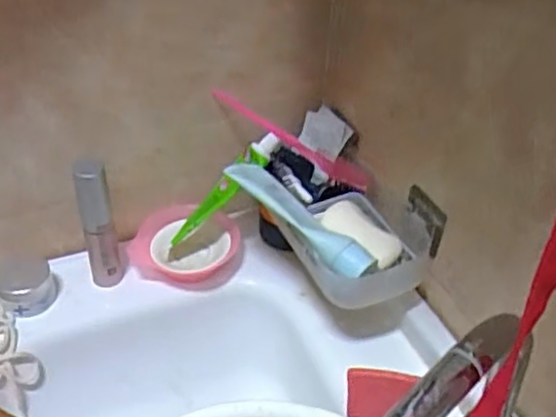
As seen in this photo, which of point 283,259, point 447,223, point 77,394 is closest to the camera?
point 447,223

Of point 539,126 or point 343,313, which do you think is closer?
point 539,126

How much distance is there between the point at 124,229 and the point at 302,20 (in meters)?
0.30

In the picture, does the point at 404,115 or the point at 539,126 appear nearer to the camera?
the point at 539,126

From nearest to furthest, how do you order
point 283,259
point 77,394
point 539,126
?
1. point 539,126
2. point 77,394
3. point 283,259

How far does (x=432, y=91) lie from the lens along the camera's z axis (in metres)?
0.60

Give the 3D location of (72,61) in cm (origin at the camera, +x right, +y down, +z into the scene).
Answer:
(-19.5, -13.9, 63.1)

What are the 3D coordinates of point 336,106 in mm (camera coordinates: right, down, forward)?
(64, -112, 746)

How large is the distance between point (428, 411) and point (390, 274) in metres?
0.26

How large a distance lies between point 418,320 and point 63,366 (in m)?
0.37

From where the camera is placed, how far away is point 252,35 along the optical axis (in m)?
0.70

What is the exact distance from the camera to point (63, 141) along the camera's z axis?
2.192 ft

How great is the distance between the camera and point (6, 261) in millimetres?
716

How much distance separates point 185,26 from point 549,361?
44.2 cm

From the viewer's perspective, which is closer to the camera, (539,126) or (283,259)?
(539,126)

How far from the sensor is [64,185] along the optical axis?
692 millimetres

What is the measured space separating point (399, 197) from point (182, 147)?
0.24 m

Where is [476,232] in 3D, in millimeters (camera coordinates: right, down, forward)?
(171, 21, 582)

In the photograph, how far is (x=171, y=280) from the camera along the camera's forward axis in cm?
73.0

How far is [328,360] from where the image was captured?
0.68 metres

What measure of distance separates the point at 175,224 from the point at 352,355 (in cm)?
24.6

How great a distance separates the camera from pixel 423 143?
63.3 cm

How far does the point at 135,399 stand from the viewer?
0.68 m
